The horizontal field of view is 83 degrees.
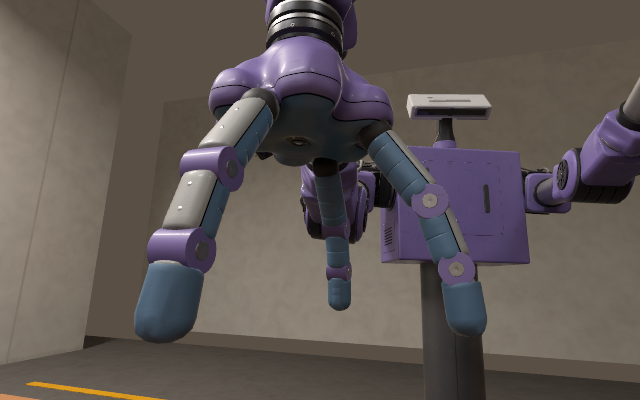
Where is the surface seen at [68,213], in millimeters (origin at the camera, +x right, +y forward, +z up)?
(-3555, 5134, -191)

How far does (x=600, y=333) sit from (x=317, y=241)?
15.321ft

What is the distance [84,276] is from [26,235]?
1041 mm

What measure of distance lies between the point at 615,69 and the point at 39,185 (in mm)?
9028

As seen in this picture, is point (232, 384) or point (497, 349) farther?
point (497, 349)

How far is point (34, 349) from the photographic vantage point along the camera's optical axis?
462.6cm

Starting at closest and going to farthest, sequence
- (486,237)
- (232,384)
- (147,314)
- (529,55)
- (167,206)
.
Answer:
(147,314) → (486,237) → (232,384) → (529,55) → (167,206)

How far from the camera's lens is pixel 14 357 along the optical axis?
14.438ft

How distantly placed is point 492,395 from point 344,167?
4038 mm

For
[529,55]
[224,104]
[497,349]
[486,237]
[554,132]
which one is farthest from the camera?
[529,55]

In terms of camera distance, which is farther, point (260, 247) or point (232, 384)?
point (260, 247)

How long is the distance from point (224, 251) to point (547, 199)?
7.152m

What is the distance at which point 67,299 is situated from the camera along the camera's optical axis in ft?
16.644

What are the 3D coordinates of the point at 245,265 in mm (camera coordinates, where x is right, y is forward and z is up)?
(-1494, 7284, -1314)

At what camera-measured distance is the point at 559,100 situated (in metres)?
6.301

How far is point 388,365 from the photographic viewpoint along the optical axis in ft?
15.599

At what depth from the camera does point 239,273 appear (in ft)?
23.895

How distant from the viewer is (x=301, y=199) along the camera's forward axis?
616 millimetres

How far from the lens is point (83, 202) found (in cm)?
536.6

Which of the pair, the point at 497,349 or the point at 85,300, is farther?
the point at 497,349

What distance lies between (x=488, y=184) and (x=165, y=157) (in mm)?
8557

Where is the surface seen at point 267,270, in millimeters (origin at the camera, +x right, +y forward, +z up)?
(-1031, 7130, -1384)

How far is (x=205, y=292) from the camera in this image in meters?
7.403
